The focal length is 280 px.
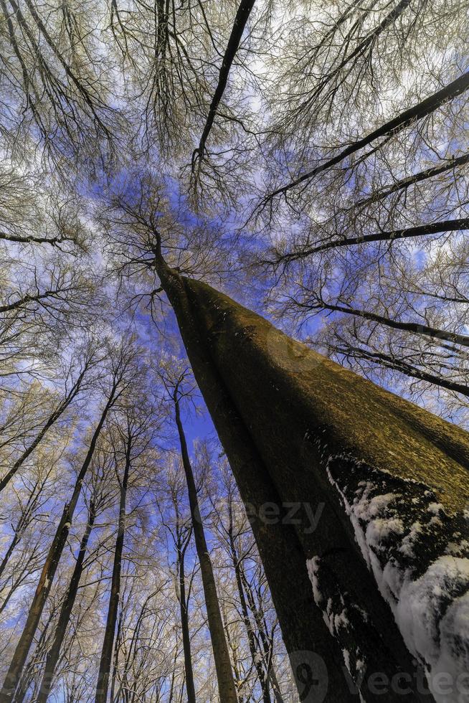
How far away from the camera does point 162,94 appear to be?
169 inches

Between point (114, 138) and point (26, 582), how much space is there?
46.7ft

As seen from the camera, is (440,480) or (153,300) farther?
(153,300)

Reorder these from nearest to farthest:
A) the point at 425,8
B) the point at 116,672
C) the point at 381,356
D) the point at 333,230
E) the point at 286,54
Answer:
1. the point at 425,8
2. the point at 286,54
3. the point at 333,230
4. the point at 381,356
5. the point at 116,672

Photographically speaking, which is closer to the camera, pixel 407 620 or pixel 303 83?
pixel 407 620

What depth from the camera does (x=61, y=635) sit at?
5.38 metres

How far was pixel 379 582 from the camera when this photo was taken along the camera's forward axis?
2.90 feet

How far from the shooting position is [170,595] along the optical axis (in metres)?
10.4

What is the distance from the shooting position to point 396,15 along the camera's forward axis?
3303 millimetres

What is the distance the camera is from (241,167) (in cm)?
561

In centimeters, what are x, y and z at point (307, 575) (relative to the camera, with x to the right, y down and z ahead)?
(32, 98, 125)

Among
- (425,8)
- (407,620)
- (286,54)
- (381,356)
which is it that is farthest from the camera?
(381,356)

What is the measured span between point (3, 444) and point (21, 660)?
4246mm

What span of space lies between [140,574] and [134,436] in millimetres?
3927

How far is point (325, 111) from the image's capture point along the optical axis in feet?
14.7

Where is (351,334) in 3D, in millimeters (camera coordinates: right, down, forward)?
(3155, -454, 7656)

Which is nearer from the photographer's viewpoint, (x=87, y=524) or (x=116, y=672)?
(x=87, y=524)

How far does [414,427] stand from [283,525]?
82 cm

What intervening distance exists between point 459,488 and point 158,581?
1352cm

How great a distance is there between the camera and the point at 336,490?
3.70ft

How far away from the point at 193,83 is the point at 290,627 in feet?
19.9

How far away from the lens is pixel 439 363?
6566mm

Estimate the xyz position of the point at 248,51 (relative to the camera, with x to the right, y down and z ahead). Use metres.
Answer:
(0.18, -3.96, 3.75)
